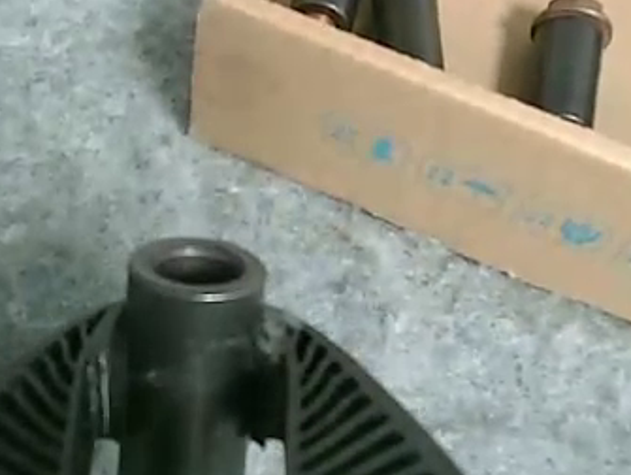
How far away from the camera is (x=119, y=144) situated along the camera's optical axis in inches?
8.02

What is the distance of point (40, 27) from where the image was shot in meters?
0.216

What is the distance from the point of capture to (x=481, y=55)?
238 mm

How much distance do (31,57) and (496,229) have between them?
0.123 meters

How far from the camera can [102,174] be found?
19.9 cm

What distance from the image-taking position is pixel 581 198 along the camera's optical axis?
175 mm

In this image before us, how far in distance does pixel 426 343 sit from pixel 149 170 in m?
0.076

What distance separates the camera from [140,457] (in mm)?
122

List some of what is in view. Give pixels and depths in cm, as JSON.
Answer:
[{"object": "brown cardboard box", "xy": [460, 168], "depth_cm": 18.0}, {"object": "black cylindrical sleeve", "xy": [187, 421], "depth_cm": 11.8}]

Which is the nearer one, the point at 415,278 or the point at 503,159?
the point at 503,159

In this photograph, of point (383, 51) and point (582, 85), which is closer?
point (383, 51)

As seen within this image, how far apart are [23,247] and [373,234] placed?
0.267 feet

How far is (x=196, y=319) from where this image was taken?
0.112m

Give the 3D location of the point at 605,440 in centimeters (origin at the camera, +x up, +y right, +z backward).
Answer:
(-4.2, 6.1, -19.1)

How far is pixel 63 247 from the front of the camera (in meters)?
0.188

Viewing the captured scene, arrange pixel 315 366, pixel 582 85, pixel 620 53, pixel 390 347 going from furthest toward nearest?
1. pixel 620 53
2. pixel 582 85
3. pixel 390 347
4. pixel 315 366

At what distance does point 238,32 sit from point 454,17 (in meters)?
0.094

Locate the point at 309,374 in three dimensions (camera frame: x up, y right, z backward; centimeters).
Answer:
(-1.8, -0.1, -11.5)
